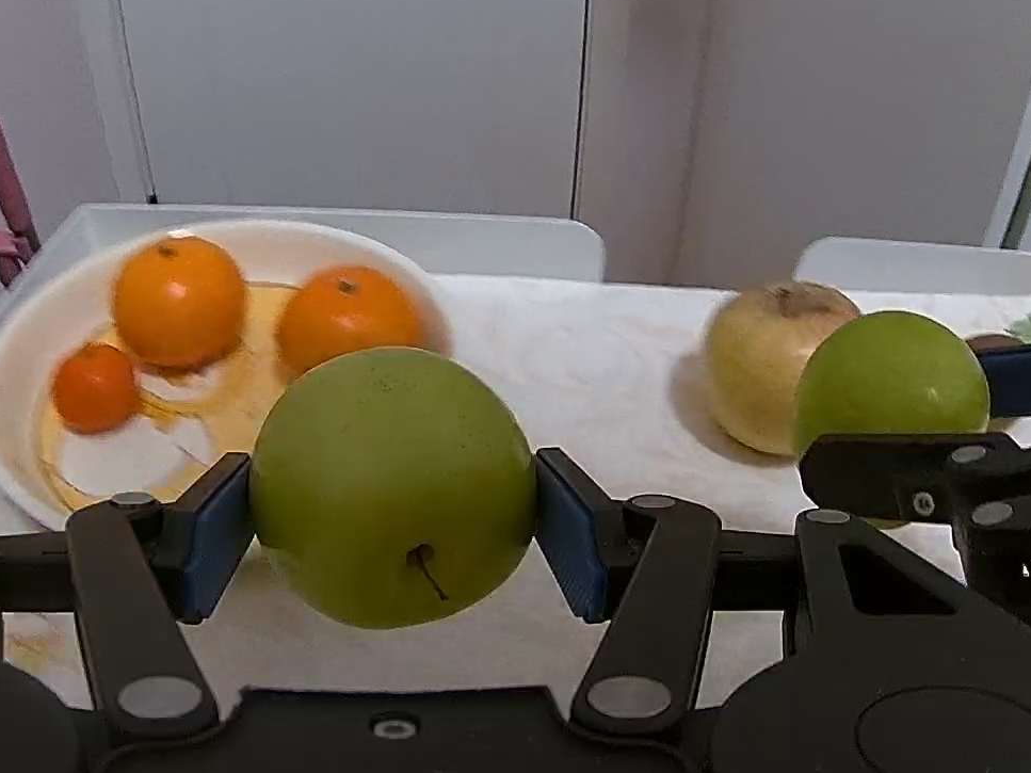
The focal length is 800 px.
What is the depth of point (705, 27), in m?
1.144
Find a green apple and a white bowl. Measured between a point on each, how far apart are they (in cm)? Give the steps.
Green apple: at (391, 489), depth ≈ 12.1 cm
White bowl: at (53, 321), depth ≈ 34.3 cm
Gap in the image plane ≈ 15.8 cm
Depth gap = 34.3 - 12.1 = 22.2 cm
Distance = √(gap in the image plane² + depth gap²) = √(15.8² + 22.2²) = 27.2 cm
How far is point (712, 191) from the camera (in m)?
1.146
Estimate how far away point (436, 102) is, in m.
1.281
